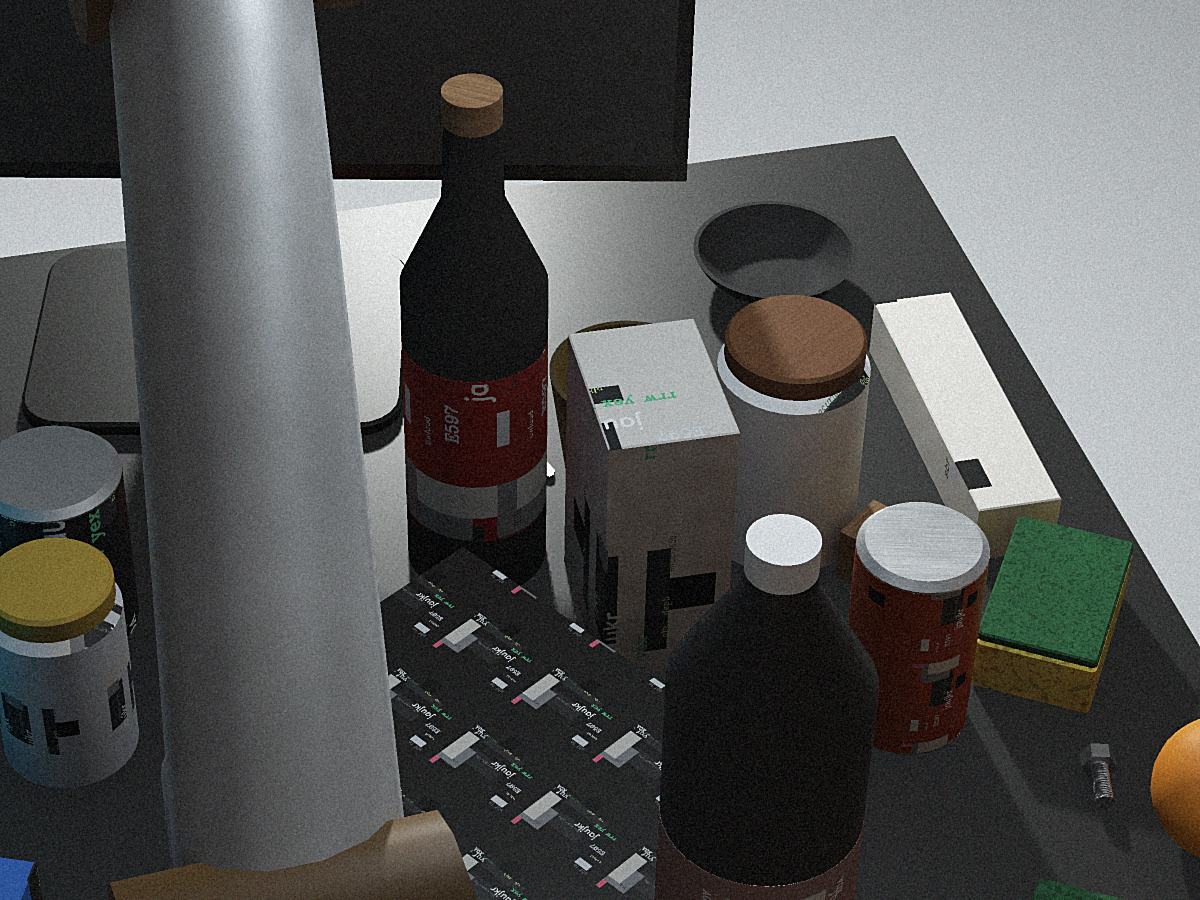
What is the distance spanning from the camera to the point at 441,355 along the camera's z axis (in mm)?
1437

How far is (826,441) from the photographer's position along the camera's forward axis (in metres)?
1.494

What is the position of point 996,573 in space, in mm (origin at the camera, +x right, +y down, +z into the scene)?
(218, 68, 1564)

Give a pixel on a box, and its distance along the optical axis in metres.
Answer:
(647, 486), 1.412 metres

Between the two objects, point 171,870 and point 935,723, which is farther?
point 935,723

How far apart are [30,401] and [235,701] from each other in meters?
0.943

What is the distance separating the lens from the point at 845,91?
360.8 cm

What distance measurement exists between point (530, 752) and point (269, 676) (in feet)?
2.148

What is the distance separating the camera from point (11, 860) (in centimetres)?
134.0

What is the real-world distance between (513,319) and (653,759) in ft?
0.757

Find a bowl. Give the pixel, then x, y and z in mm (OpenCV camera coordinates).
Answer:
(774,251), at (109, -124, 1778)

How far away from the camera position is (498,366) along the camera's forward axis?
144.0 cm

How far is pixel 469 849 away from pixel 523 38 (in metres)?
0.471

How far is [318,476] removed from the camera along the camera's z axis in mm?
766

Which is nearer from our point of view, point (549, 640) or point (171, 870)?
point (171, 870)

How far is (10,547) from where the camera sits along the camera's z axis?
144.0 centimetres

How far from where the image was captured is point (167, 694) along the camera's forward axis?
29.67 inches

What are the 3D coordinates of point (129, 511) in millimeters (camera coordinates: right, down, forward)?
(-263, 34, 1588)

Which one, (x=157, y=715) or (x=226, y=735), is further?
(x=157, y=715)
